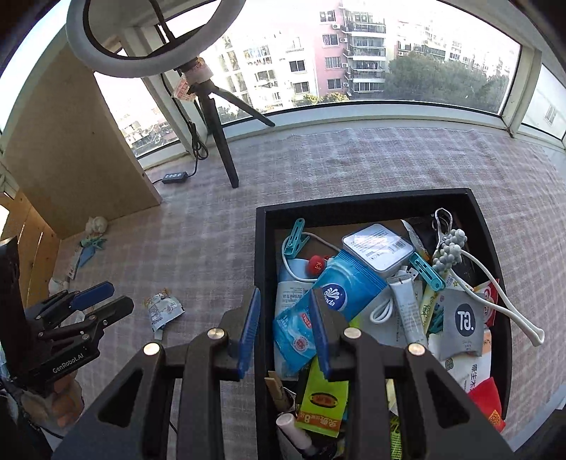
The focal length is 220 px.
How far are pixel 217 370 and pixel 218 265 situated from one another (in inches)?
9.93

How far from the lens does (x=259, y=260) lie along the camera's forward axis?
0.808 feet

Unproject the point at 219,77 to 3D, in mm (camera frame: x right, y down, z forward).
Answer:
(-124, -308, 325)

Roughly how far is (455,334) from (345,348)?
6.98 inches

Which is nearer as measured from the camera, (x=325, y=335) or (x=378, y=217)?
(x=325, y=335)

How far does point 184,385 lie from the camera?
0.050 m

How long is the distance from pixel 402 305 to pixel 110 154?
0.490m

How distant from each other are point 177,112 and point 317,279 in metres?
0.384

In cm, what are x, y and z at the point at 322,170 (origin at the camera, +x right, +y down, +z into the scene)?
(6.3, -11.0, 34.6)

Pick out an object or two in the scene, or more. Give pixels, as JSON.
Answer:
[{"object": "blue Vinda tissue pack", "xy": [329, 301]}]

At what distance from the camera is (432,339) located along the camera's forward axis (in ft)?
0.535

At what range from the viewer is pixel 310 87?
0.361 m

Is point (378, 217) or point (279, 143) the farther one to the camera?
point (279, 143)

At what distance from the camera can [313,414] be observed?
0.158 meters

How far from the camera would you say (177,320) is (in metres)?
0.279

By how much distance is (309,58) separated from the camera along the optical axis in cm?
30.3

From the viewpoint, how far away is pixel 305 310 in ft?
0.680

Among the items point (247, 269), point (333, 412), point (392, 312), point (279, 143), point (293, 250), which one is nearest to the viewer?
point (333, 412)
